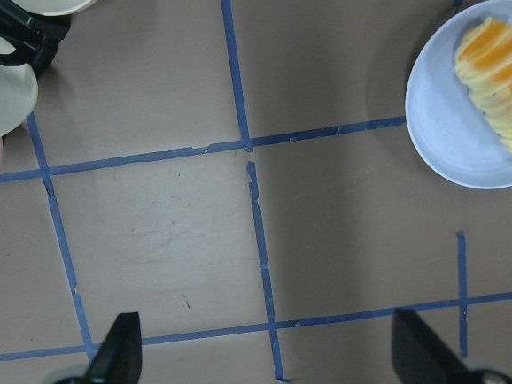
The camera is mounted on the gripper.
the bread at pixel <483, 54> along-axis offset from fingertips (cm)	25.8
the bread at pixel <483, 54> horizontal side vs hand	right
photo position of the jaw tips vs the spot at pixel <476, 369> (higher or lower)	higher
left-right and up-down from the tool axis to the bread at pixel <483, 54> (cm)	right by 23.6; up by 14.8
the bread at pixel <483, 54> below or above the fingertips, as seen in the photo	above
